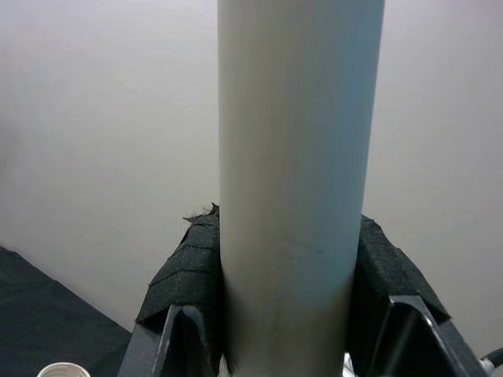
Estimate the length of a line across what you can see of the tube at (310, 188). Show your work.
Actual size ≈ 2.9 cm
Endpoints: (220, 188), (364, 188)
Size in the image = 364 − 220 = 144 px
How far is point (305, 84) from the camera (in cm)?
5.6
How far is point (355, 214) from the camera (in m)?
0.065
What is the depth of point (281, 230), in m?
0.060
